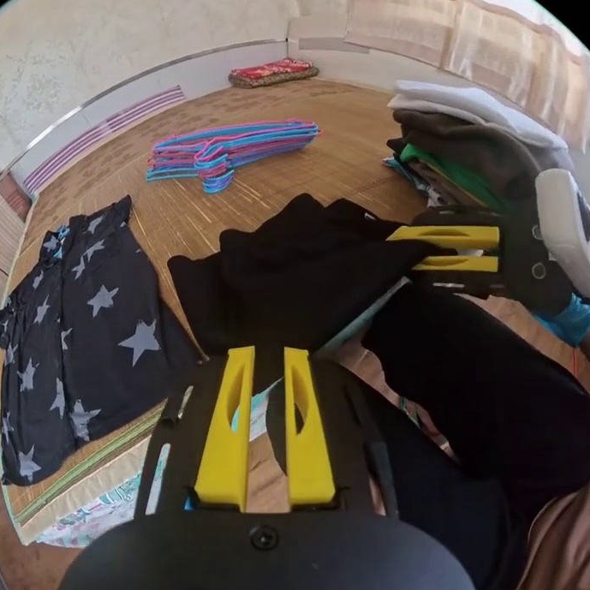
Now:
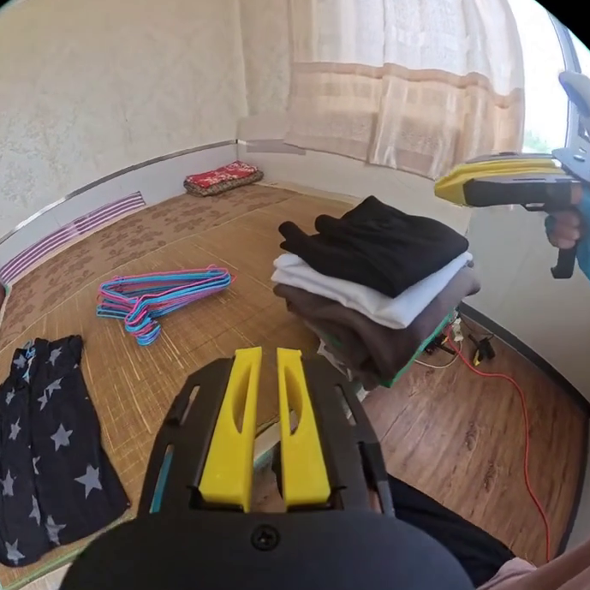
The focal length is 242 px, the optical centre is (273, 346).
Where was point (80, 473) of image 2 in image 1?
[126, 335]
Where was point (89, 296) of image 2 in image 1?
[134, 169]
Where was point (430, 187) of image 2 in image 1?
[506, 106]
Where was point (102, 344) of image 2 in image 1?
[156, 200]
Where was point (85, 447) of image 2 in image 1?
[136, 303]
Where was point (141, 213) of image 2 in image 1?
[182, 105]
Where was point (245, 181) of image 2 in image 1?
[299, 75]
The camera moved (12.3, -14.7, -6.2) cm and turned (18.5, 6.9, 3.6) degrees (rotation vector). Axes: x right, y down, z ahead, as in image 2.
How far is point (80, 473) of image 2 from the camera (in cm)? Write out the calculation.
Match in image 1: (126, 335)
Lens distortion: too large to triangulate
Depth by eye ≈ 32.7 cm
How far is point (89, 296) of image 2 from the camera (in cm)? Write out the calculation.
Match in image 1: (134, 169)
Lens distortion: too large to triangulate
Depth by eye ≈ 71.7 cm
